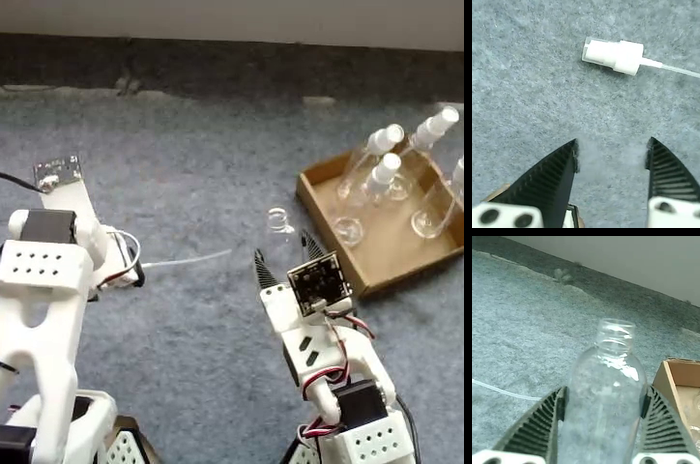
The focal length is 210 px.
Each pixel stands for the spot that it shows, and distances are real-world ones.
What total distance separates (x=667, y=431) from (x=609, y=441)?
1.53 inches

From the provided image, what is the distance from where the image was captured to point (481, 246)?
48.0 centimetres

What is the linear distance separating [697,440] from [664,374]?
0.073 metres

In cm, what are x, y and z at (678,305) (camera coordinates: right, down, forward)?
(17.8, -8.6, 40.2)

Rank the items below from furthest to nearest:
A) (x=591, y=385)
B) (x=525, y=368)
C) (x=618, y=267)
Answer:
(x=618, y=267) > (x=525, y=368) > (x=591, y=385)

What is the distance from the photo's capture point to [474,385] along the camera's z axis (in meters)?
0.232

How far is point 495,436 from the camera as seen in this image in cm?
19.7

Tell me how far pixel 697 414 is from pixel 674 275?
0.905 feet

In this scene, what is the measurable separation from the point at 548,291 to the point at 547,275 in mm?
61

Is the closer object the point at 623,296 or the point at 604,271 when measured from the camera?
the point at 623,296

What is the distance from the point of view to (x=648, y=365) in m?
0.280

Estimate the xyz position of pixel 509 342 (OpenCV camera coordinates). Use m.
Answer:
(-0.097, -0.009, 0.282)

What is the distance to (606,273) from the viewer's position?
0.463m

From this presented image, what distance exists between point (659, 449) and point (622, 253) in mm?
415

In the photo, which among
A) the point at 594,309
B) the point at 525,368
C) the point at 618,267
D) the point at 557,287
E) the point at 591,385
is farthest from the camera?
the point at 618,267

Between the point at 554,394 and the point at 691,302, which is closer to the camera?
the point at 554,394

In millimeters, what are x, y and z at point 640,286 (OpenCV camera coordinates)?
(115, -134, 442)

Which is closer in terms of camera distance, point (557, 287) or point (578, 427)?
point (578, 427)

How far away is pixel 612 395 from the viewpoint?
0.111 m

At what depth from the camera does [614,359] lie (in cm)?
11.5

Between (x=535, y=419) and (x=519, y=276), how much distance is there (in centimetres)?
36.7

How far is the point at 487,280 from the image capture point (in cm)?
38.2

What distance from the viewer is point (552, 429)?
0.309ft
